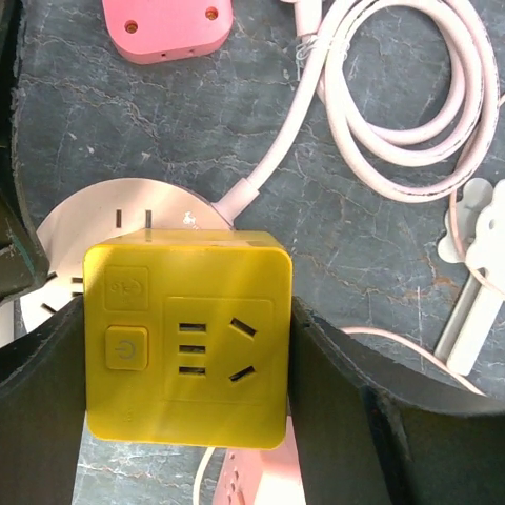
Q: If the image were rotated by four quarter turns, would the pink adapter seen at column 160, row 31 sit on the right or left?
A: Left.
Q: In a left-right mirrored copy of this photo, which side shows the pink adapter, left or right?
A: Right.
